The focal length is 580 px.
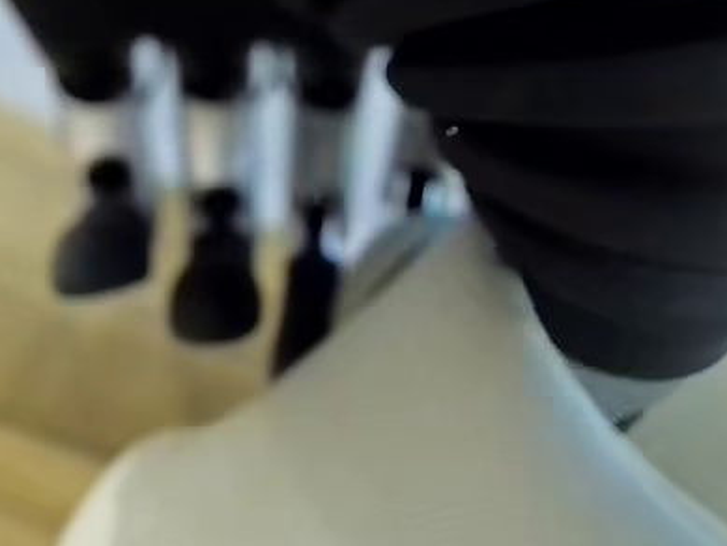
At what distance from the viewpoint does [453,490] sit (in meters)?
0.078

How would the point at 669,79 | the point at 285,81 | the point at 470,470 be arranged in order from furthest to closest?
the point at 285,81 > the point at 470,470 > the point at 669,79

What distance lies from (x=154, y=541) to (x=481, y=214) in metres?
0.078

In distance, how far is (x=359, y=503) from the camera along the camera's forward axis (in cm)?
8.3

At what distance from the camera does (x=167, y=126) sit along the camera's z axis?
12.5 centimetres

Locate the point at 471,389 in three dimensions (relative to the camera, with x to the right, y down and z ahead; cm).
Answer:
(1.5, 1.6, 8.3)

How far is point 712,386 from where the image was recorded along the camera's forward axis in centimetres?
18.4

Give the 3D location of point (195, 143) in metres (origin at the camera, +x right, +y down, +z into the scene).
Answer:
(-0.039, -0.030, 0.133)

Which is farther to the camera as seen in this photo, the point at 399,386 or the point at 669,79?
the point at 399,386

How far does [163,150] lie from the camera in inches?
5.18

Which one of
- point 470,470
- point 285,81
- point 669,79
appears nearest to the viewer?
point 669,79

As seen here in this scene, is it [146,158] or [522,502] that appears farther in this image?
[146,158]

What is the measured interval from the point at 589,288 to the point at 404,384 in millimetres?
29

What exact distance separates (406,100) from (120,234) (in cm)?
8.3

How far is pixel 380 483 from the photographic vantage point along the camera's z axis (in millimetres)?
83

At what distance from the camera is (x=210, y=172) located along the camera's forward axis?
14.5 cm

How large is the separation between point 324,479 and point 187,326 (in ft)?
0.212

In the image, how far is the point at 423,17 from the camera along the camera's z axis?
0.211 ft

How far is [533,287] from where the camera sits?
3.31 inches

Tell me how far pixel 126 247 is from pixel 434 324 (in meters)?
0.077

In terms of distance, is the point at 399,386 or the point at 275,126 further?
the point at 275,126

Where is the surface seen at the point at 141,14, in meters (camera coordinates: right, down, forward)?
(-0.033, -0.039, 0.087)
